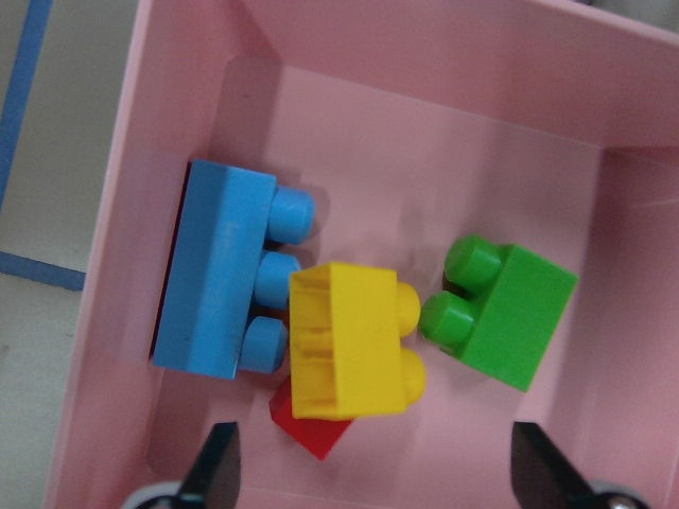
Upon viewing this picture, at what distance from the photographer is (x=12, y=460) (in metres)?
0.249

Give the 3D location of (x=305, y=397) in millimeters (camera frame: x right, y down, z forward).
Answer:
(-14, 53, 186)

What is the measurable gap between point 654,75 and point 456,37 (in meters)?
0.078

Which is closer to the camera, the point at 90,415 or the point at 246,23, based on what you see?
the point at 90,415

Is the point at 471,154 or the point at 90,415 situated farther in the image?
the point at 471,154

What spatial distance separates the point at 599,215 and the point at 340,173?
149 mm

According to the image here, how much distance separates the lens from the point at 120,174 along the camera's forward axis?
0.152m

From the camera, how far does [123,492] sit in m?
0.222

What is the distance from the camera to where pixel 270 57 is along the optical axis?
0.246 metres

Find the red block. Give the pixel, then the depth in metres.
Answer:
(313, 429), 0.234 metres

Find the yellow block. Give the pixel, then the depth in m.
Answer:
(350,339), 0.181 m

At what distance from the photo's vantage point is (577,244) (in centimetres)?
27.6

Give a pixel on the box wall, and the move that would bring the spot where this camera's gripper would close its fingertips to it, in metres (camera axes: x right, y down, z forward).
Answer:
(107,298), offset (-0.090, -0.044, 0.002)

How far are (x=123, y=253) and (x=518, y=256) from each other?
0.174 meters

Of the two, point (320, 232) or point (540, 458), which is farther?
point (320, 232)

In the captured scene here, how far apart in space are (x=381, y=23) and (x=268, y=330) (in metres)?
0.141

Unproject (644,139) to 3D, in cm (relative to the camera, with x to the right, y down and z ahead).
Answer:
(15.5, -6.0, 25.2)

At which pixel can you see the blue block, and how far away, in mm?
(224,280), 223 mm

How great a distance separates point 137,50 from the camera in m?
0.149

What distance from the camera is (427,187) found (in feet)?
0.866

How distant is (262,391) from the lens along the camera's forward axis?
0.258 m

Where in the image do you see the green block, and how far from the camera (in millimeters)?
(509,312), 238 millimeters
